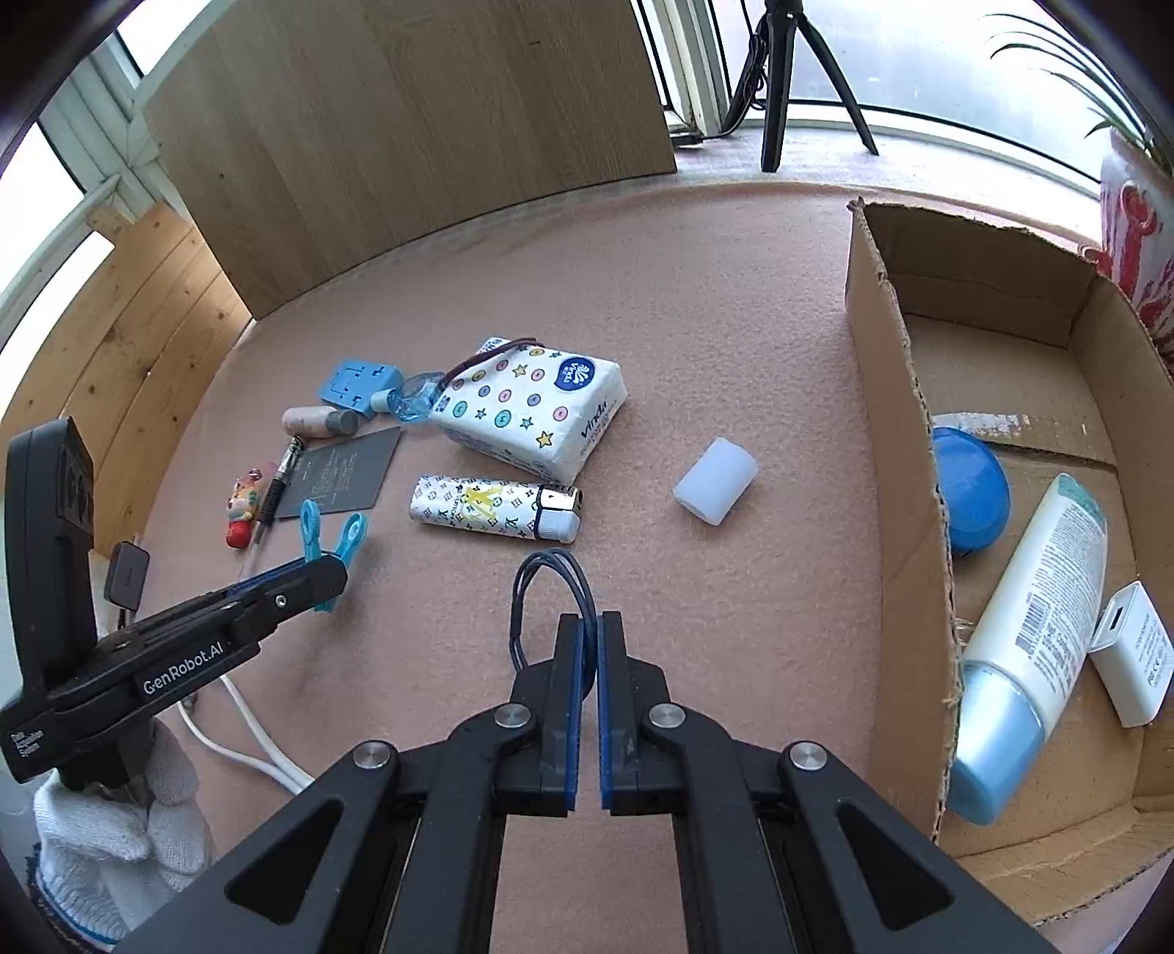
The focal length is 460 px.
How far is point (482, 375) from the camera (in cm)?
19.7
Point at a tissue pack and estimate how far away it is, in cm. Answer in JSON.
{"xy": [538, 411], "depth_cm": 17.7}
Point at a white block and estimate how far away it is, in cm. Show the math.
Pixel: (715, 480)
Endpoints: (695, 464), (739, 498)
Span in the image = √((739 - 695)² + (498 - 464)²) = 56 px
True span ≈ 2.1 cm
Distance = focal length × true span / span in the image = 460 × 2.1 / 56 = 17.2 cm
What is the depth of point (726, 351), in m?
0.200
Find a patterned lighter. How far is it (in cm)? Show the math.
Pixel: (494, 508)
Endpoints: (493, 534), (498, 480)
Span in the image = √((498 - 493)² + (534 - 480)²) = 54 px
True span ≈ 2.3 cm
Distance = focal length × true span / span in the image = 460 × 2.3 / 54 = 19.6 cm
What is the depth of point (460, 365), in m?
0.194
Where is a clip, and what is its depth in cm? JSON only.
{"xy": [311, 530], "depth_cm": 17.1}
